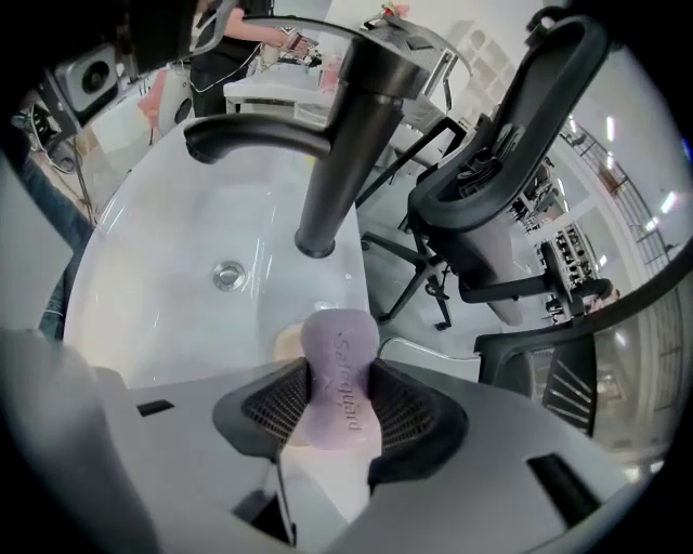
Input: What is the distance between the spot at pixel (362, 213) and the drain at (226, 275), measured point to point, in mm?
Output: around 788 mm
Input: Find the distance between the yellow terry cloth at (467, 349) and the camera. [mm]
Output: no yellow terry cloth visible
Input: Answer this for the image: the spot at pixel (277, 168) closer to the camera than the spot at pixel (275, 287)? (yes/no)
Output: no
